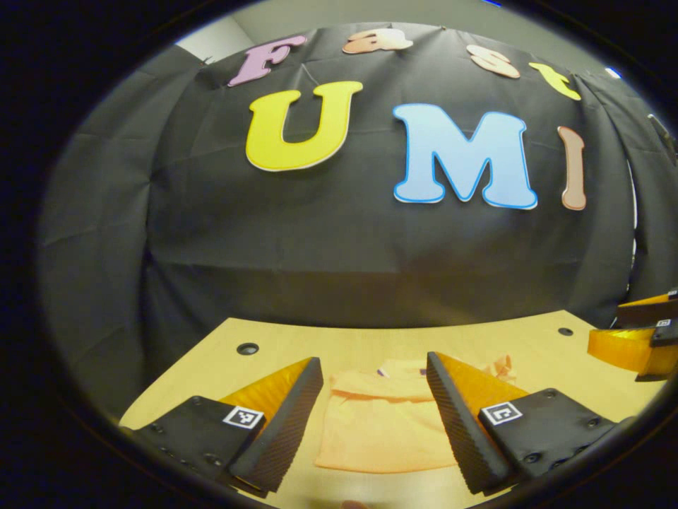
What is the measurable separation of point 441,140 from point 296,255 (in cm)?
50.6

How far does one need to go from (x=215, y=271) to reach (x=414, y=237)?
1.914ft

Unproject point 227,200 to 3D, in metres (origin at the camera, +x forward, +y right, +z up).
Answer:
(0.594, -0.333, 0.179)

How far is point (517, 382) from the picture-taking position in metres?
0.268

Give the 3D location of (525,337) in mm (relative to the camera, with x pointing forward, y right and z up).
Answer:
(404, 479, -250)

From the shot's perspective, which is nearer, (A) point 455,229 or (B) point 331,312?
(A) point 455,229

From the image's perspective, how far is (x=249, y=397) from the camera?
0.087 metres

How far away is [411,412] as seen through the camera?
10.59 inches

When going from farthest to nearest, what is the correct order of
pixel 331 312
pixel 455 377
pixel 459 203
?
pixel 331 312, pixel 459 203, pixel 455 377

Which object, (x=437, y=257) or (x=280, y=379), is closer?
(x=280, y=379)

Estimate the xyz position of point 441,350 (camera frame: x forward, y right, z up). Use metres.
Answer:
(0.443, 0.230, -0.255)

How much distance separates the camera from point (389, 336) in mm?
530

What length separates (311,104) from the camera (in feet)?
1.758

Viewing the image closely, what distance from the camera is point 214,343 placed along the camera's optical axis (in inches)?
19.43

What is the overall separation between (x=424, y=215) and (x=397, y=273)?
0.175 m

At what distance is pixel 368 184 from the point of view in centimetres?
52.5

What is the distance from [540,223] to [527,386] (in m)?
0.489

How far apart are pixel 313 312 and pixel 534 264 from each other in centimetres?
65.1

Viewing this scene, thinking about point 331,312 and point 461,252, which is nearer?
point 461,252

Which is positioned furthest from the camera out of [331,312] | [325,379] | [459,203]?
[331,312]

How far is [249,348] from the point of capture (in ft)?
1.602

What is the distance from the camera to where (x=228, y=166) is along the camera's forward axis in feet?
1.924

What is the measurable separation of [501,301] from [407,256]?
1.061 ft
